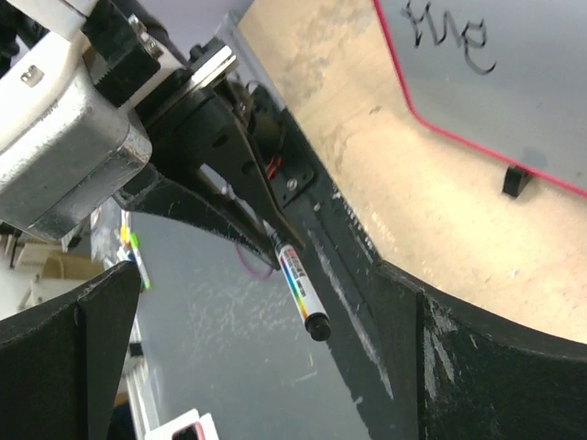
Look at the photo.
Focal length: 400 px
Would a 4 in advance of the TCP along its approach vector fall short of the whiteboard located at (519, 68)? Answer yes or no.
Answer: Yes
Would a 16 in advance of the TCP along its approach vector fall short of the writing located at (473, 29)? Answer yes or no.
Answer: No
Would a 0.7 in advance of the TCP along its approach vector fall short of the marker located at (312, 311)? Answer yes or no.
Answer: No
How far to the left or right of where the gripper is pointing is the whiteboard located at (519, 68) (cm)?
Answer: Right 16.8 cm
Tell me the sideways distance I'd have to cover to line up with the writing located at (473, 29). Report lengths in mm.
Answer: Right 139 mm
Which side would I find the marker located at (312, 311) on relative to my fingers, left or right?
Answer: Right
